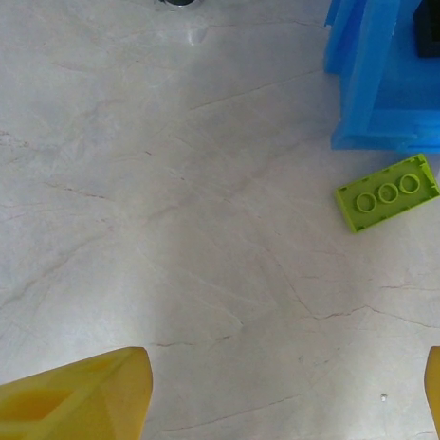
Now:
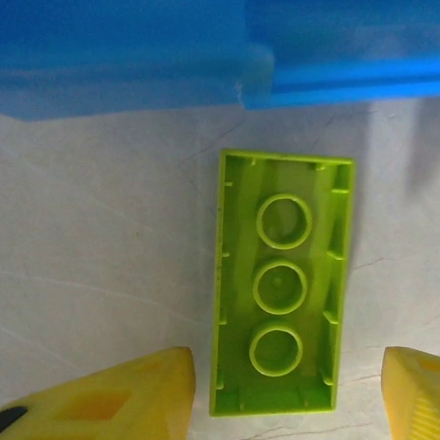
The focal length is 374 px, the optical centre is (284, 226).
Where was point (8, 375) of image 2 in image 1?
[311, 242]
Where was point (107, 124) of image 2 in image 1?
[357, 154]
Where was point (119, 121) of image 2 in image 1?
[361, 154]
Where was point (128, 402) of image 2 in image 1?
on the gripper
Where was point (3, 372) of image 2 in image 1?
[310, 241]
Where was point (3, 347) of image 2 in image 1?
[311, 231]
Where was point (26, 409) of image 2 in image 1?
on the gripper
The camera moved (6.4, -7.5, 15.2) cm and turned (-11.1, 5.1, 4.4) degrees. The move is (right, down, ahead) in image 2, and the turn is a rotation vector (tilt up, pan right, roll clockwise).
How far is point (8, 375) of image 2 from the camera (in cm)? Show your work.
Match in image 1: (311, 242)
Lens distortion: too large to triangulate
Depth by eye ~ 9.3 cm
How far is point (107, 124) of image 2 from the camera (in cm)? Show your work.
Match in image 1: (357, 154)
Lens distortion: small
Corrected for the turn = (357, 154) rotated by (11.1, -5.1, -4.4) degrees = (317, 72)
Disparity in x = 317 - 107 = 210 px
Pixels from centre = 317 - 284 = 33 px
Depth = (focal length * move right - pixels from centre * move ahead) / disparity = (374 * 6.4 - 33 * 15.2) / 210 = (2393.6 - 501.6) / 210 = 1892 / 210 = 9.0 cm
